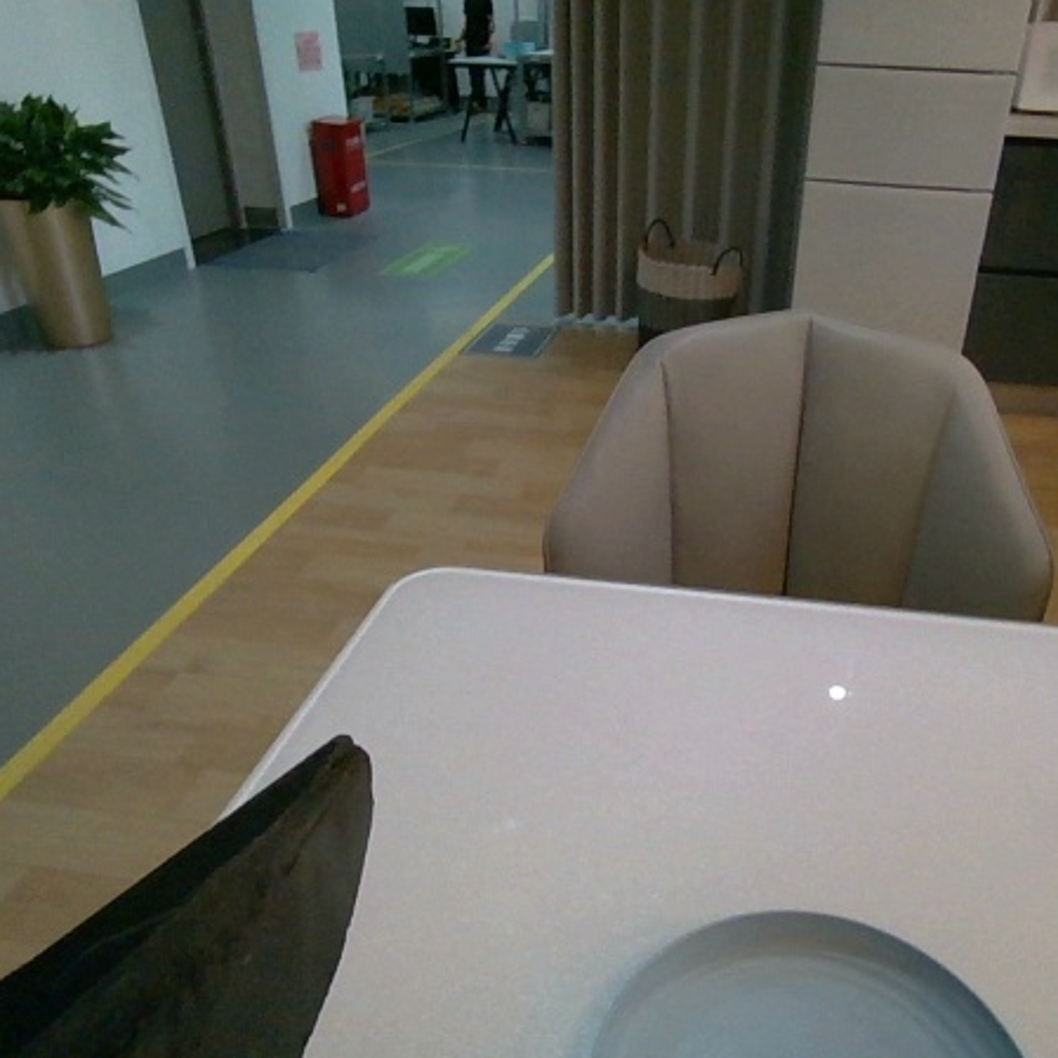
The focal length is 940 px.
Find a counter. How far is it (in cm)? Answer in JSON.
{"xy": [858, 731], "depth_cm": 66.0}
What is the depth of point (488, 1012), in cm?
45.9
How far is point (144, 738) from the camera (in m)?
1.674
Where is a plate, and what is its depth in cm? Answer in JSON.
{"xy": [821, 1037], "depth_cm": 43.8}
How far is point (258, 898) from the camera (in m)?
0.076
